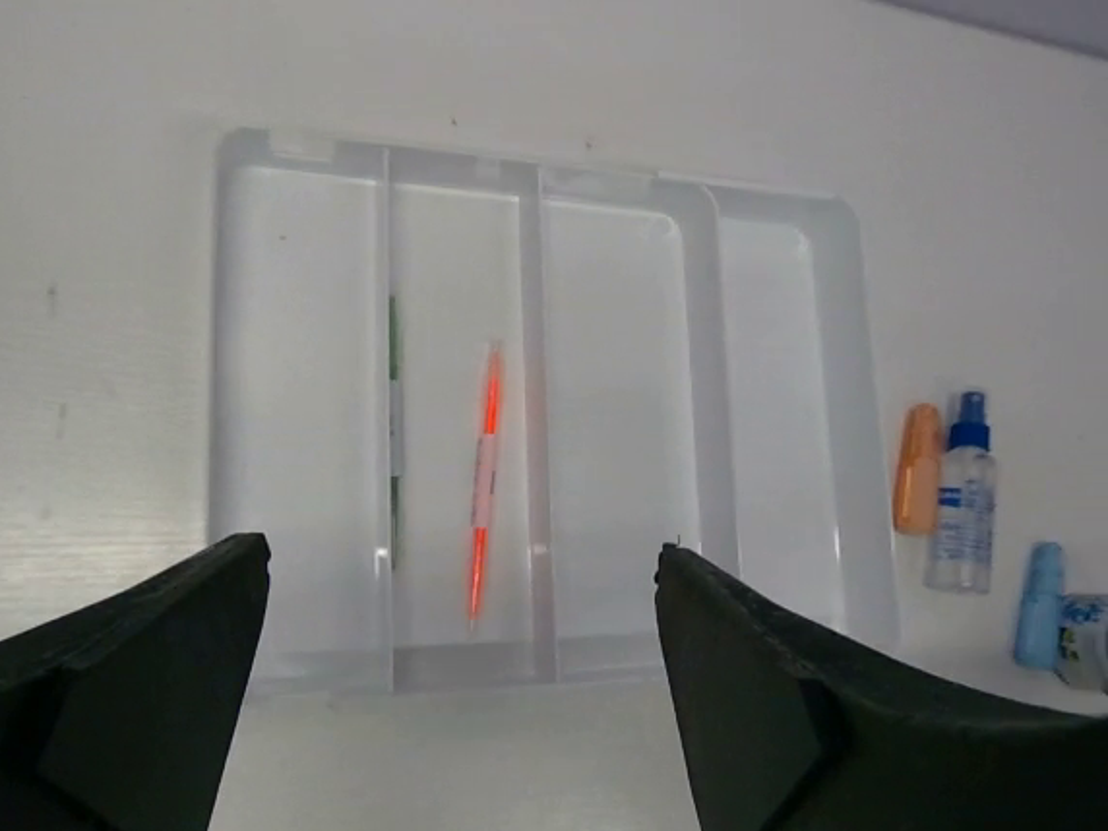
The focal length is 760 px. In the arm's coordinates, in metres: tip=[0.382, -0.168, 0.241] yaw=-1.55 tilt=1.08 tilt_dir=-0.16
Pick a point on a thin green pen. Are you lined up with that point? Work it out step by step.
Thin green pen: at (394, 369)
Spot straight below the gripper: (326, 580)
Offset right in the picture ≈ 0.029 m
Offset up in the picture ≈ 0.106 m
Picture right, in the arm's axes = (cos(yaw), sin(yaw)) = (cos(-1.55), sin(-1.55)) = (0.021, -1.000)
Picture up, in the arm's axes = (-sin(yaw), cos(yaw)) = (1.000, 0.021)
Move = offset right · picture right + offset up · picture up = 0.029 · (0.021, -1.000) + 0.106 · (1.000, 0.021) = (0.107, -0.027) m
Goal = tip + move = (0.382, -0.168) + (0.107, -0.027) = (0.489, -0.195) m
Distance to move = √(0.107² + (-0.027)²) = 0.110 m
Lined up (within 0.02 m)? 0.110 ≥ 0.02, so no
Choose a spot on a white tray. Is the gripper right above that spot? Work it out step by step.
White tray: at (305, 388)
Spot straight below the gripper: (326, 580)
Offset right in the picture ≈ -0.014 m
Offset up in the picture ≈ 0.093 m
Picture right, in the arm's axes = (cos(yaw), sin(yaw)) = (cos(-1.55), sin(-1.55)) = (0.021, -1.000)
Picture up, in the arm's axes = (-sin(yaw), cos(yaw)) = (1.000, 0.021)
Move = offset right · picture right + offset up · picture up = -0.014 · (0.021, -1.000) + 0.093 · (1.000, 0.021) = (0.093, 0.016) m
Goal = tip + move = (0.382, -0.168) + (0.093, 0.016) = (0.475, -0.152) m
Distance to move = √(0.093² + 0.016²) = 0.094 m
Lined up (within 0.02 m)? 0.094 ≥ 0.02, so no
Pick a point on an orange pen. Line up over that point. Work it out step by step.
Orange pen: at (485, 465)
Spot straight below the gripper: (326, 580)
Offset right in the picture ≈ 0.078 m
Offset up in the picture ≈ 0.059 m
Picture right, in the arm's axes = (cos(yaw), sin(yaw)) = (cos(-1.55), sin(-1.55)) = (0.021, -1.000)
Picture up, in the arm's axes = (-sin(yaw), cos(yaw)) = (1.000, 0.021)
Move = offset right · picture right + offset up · picture up = 0.078 · (0.021, -1.000) + 0.059 · (1.000, 0.021) = (0.061, -0.077) m
Goal = tip + move = (0.382, -0.168) + (0.061, -0.077) = (0.443, -0.245) m
Distance to move = √(0.061² + (-0.077)²) = 0.098 m
Lined up to begin with (within 0.02 m)? 0.098 ≥ 0.02, so no
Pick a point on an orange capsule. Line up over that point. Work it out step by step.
Orange capsule: at (917, 469)
Spot straight below the gripper: (326, 580)
Offset right in the picture ≈ 0.358 m
Offset up in the picture ≈ 0.073 m
Picture right, in the arm's axes = (cos(yaw), sin(yaw)) = (cos(-1.55), sin(-1.55)) = (0.021, -1.000)
Picture up, in the arm's axes = (-sin(yaw), cos(yaw)) = (1.000, 0.021)
Move = offset right · picture right + offset up · picture up = 0.358 · (0.021, -1.000) + 0.073 · (1.000, 0.021) = (0.081, -0.356) m
Goal = tip + move = (0.382, -0.168) + (0.081, -0.356) = (0.463, -0.524) m
Distance to move = √(0.081² + (-0.356)²) = 0.365 m
Lined up to begin with (within 0.02 m)? 0.365 ≥ 0.02, so no
